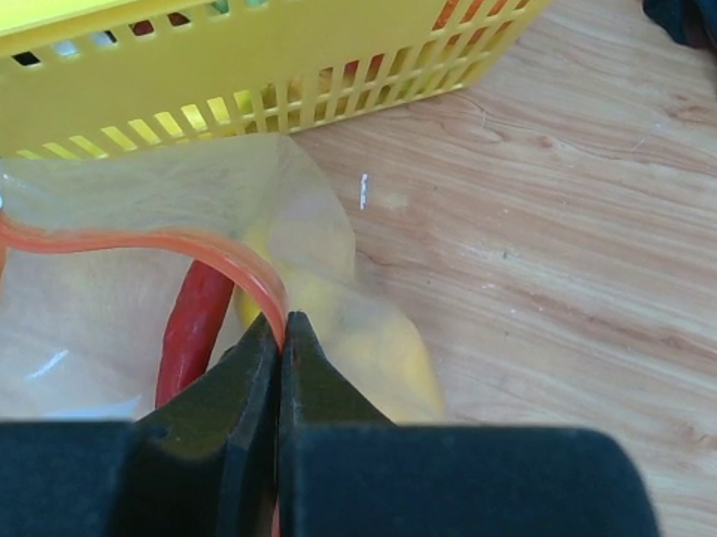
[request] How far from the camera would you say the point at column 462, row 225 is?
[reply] Somewhere near 41.4 cm.
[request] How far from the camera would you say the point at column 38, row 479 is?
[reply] Somewhere near 3.0 cm.
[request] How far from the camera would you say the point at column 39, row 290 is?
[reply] Somewhere near 38.7 cm.
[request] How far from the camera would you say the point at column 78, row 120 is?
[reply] Somewhere near 27.3 cm.
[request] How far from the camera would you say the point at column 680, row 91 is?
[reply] Somewhere near 43.9 cm.
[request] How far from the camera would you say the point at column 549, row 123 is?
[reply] Somewhere near 43.0 cm.
